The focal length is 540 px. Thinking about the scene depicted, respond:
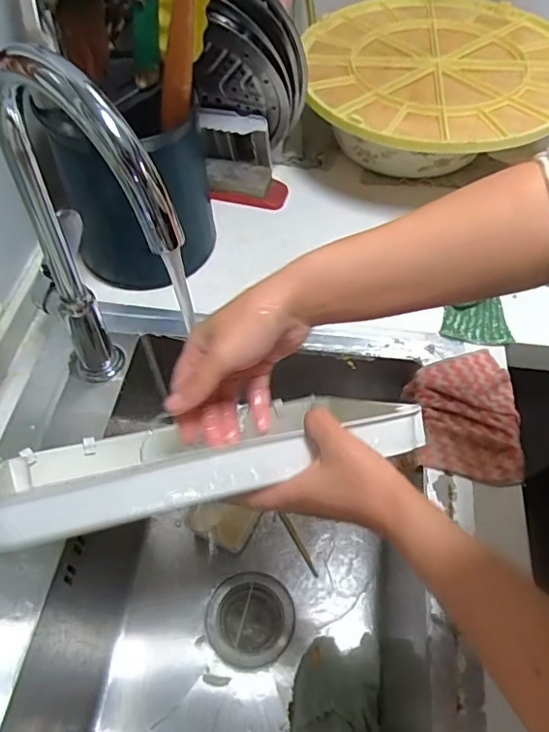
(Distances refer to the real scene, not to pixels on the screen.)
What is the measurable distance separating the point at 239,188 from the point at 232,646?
2.030 ft

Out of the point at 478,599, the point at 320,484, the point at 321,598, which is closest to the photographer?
the point at 478,599

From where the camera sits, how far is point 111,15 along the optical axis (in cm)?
69.1

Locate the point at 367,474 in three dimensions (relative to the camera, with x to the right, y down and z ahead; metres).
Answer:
(0.065, 0.076, 0.375)

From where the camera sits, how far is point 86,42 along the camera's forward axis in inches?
22.66

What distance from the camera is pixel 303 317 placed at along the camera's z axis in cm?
37.9

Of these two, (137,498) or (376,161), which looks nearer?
(137,498)

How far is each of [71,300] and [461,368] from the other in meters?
0.44

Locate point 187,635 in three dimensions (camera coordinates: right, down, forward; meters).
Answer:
(-0.108, 0.336, 0.671)

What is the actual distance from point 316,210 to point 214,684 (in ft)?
2.11

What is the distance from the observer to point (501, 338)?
25.81 inches

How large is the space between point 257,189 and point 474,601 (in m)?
0.63

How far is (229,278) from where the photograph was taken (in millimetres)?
742

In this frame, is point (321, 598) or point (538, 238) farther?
point (321, 598)

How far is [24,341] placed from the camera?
2.202 feet

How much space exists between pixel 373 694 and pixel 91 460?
0.41 m

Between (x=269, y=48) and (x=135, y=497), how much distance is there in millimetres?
568

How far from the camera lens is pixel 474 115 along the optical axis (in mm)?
707

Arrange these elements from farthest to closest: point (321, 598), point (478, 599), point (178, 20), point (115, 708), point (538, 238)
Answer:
point (321, 598) → point (115, 708) → point (178, 20) → point (538, 238) → point (478, 599)

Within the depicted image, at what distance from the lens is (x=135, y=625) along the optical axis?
26.11 inches

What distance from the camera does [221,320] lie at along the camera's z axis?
375 millimetres

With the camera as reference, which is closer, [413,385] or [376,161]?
[413,385]

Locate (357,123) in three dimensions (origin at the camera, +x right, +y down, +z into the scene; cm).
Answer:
(10.5, -30.4, 68.4)
